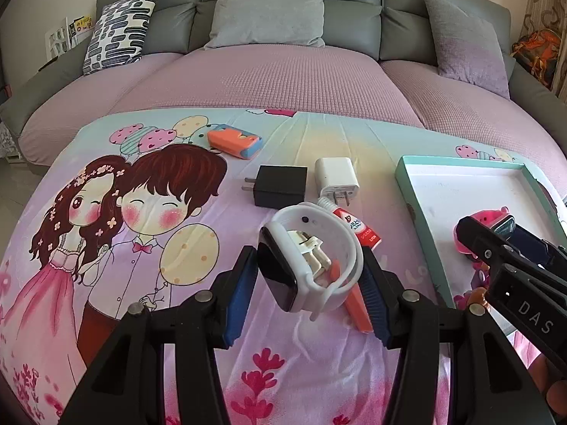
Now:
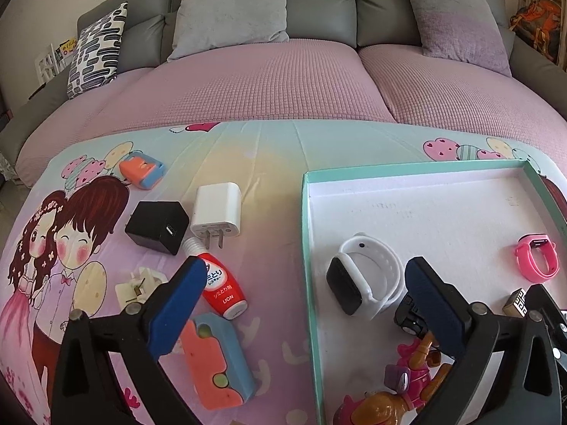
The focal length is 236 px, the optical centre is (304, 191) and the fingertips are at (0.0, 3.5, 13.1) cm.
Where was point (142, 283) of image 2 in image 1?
[305, 230]
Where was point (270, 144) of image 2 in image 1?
[354, 134]
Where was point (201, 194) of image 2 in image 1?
[325, 163]
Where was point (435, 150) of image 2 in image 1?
[463, 153]
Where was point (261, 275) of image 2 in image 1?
[380, 225]
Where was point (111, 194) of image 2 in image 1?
[201, 160]
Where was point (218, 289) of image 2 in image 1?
[362, 232]
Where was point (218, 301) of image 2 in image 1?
[366, 240]
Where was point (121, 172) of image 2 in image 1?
[210, 140]
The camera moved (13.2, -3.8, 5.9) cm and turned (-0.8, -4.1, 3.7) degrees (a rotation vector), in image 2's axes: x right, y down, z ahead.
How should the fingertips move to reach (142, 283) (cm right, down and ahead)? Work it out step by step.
Same point in image 1: (305, 230)
Lens distortion: too large to triangulate
Estimated depth ≈ 12.5 cm
Right of the camera ≈ -11.1 cm
Down from the camera ≈ 6.3 cm
Offset = (right, down, depth) - fingertips = (-11.1, 6.3, 12.5) - (0.0, 3.5, 13.1) = (-11.1, 2.8, -0.6) cm
Between the fingers? no
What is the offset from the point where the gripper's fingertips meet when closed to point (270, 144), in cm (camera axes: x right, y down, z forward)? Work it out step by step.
Same point in image 1: (354, 134)
Lens distortion: small
With the camera's turn undone = (354, 134) rotated by (0.8, 4.1, -3.7) degrees = (368, 126)
Shift in x = 368 - 270 = 98 px
Pixels from centre = 368 - 304 = 64 px
Depth = (focal length · move right - pixels from centre · move ahead) / shift = (236 · 13.2 - 64 · 5.9) / 98 = (3115.2 - 377.6) / 98 = 2737.6 / 98 = 27.9 cm
Right of the camera = (x - centre x) · depth / focal length = (270 - 304) · 27.9 / 236 = -4.0 cm
Down from the camera = (y - centre y) · depth / focal length = (144 - 191) · 27.9 / 236 = -5.6 cm
Offset = (right, down, depth) - fingertips = (-4.0, -5.6, 27.9) - (0.0, 3.5, 13.1) = (-4.0, -9.1, 14.8) cm
Between the fingers? no
